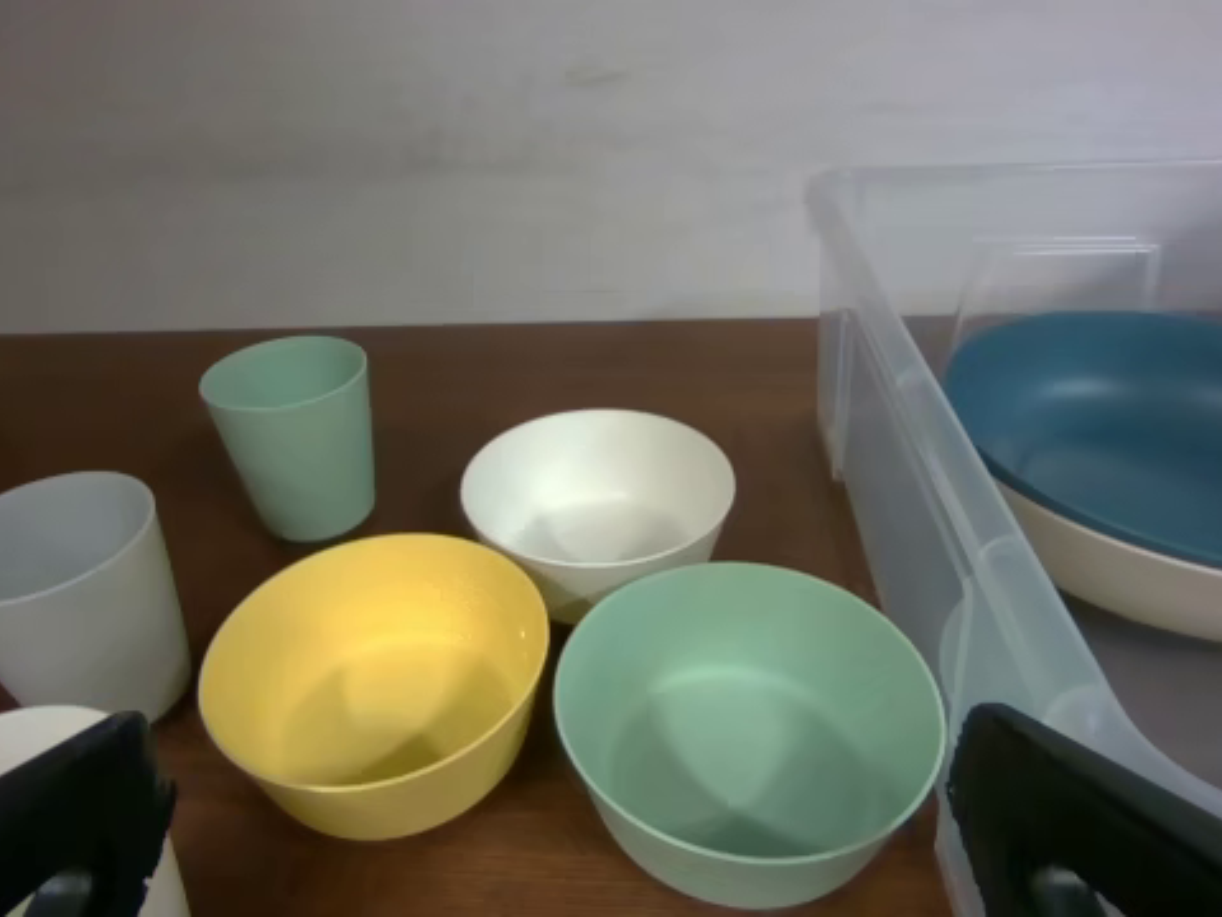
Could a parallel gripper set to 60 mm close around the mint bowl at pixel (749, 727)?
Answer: Nope.
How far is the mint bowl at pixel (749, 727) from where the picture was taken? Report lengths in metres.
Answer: 0.301 m.
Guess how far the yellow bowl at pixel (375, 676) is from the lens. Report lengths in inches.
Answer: 12.2 in.
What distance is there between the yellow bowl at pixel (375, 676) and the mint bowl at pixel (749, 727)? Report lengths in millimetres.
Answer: 140 mm.
